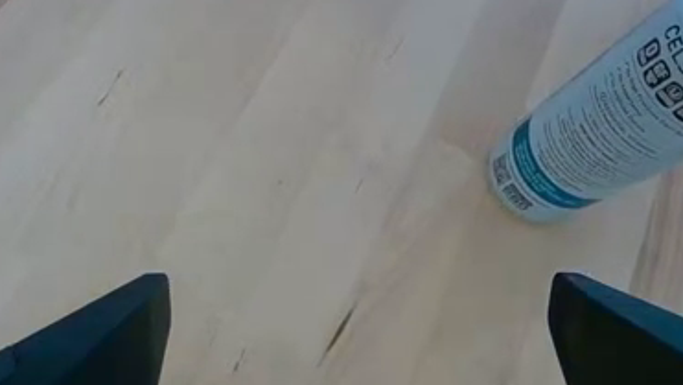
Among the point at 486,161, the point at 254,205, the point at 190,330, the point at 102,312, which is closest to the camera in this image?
the point at 102,312

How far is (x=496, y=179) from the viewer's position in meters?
0.337

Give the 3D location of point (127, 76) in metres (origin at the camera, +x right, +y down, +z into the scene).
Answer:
(-0.113, -0.061, 0.308)

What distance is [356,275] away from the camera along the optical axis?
30.6 centimetres

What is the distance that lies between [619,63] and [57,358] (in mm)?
232

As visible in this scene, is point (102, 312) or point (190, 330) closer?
point (102, 312)

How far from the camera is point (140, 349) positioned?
0.089m

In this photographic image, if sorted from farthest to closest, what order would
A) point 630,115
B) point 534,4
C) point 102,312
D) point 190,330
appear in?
point 534,4
point 190,330
point 630,115
point 102,312

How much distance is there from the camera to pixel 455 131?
0.346m

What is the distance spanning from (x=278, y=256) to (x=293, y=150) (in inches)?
2.30

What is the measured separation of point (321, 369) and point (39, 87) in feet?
0.659

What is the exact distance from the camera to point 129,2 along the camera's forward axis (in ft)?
1.054

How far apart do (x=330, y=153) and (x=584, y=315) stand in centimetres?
23.5

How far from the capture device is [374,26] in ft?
1.164

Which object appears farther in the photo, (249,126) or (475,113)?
(475,113)

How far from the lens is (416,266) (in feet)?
1.036

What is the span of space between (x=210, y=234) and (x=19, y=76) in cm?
12.8

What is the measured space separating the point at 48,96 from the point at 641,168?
280 mm

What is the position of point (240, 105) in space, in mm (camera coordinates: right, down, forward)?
(-55, -47, 319)

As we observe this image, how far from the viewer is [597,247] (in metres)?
0.346

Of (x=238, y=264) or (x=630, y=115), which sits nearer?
(x=630, y=115)

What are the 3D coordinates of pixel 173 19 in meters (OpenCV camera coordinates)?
(-0.093, -0.096, 0.324)

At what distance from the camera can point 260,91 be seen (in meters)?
0.324
